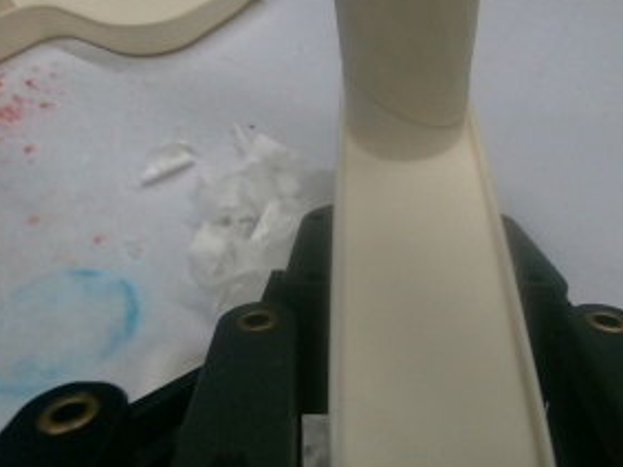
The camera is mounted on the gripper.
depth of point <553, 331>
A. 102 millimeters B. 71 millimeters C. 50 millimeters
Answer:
B
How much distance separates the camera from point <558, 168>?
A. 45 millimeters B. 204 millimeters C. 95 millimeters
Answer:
B
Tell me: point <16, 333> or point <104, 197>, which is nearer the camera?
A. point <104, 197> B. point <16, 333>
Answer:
B
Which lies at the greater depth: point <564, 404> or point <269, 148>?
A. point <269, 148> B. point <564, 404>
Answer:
A
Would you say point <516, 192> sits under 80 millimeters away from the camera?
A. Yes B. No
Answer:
B
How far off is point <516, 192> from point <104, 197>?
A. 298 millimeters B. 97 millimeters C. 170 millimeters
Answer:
C
